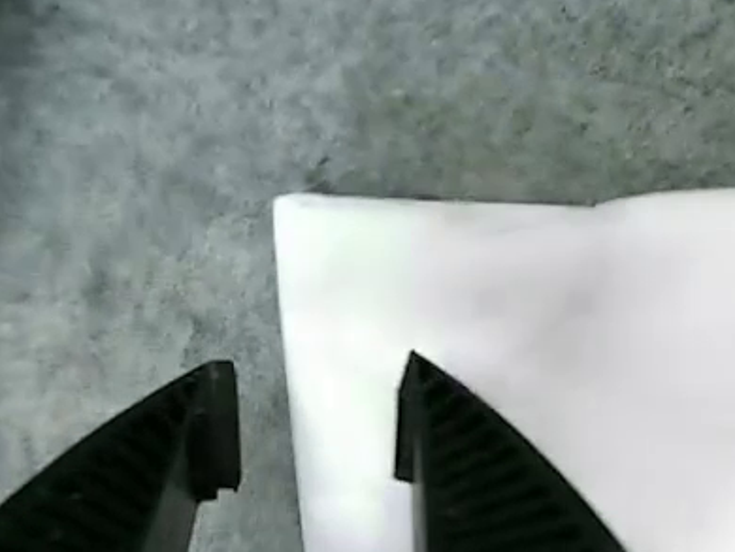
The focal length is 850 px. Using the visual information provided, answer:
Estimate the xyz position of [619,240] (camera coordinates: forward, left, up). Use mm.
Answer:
(152, -42, 6)

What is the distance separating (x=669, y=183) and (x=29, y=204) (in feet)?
0.374

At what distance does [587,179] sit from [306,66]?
5.4 cm

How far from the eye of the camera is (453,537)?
0.308ft

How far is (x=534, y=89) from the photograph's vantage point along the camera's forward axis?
0.494 feet

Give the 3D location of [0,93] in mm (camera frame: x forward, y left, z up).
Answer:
(138, 61, 31)

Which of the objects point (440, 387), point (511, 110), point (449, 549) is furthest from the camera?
point (511, 110)

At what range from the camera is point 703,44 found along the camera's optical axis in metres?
0.152

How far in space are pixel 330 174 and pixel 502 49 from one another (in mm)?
36

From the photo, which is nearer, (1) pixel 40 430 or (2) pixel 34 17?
(2) pixel 34 17

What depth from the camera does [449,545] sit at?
0.304 feet

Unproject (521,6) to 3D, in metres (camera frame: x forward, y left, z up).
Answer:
(0.145, -0.025, 0.045)

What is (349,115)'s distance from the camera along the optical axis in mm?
148

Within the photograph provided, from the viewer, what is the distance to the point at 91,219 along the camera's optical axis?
0.148 meters

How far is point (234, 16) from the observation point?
0.138 meters

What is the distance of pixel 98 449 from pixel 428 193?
0.074 m

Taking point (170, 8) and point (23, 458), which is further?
point (23, 458)

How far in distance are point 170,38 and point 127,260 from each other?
41 mm

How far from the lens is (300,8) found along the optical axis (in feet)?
0.457

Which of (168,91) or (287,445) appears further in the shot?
(287,445)

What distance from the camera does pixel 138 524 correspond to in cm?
9.4

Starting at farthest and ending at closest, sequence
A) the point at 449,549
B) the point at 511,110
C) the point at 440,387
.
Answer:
the point at 511,110 > the point at 440,387 > the point at 449,549

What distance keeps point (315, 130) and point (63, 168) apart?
0.146ft
